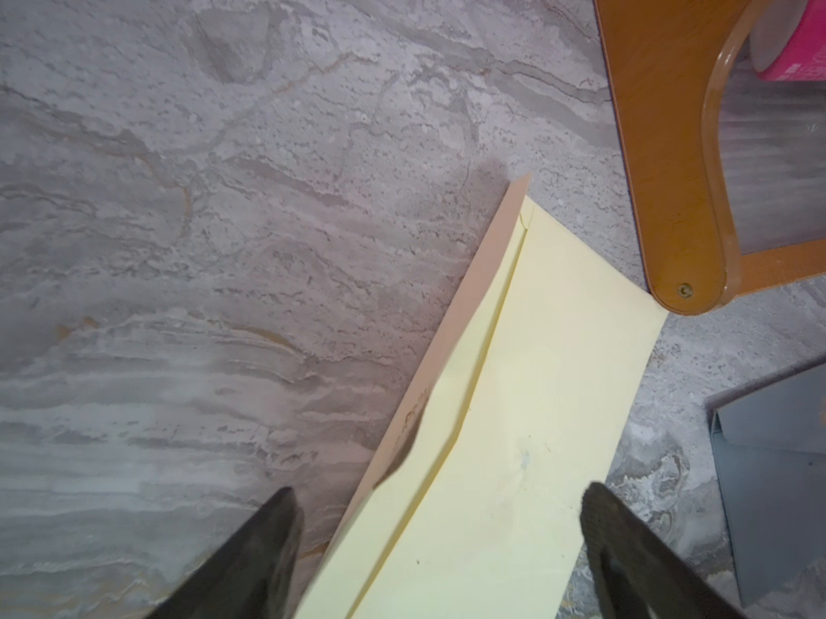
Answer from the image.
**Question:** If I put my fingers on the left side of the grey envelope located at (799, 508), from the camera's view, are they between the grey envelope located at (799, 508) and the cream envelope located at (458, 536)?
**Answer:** yes

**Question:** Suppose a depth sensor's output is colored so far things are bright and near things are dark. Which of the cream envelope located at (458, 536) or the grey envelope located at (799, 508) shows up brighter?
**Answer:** the grey envelope

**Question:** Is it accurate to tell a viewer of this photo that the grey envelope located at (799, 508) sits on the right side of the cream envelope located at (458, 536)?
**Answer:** yes

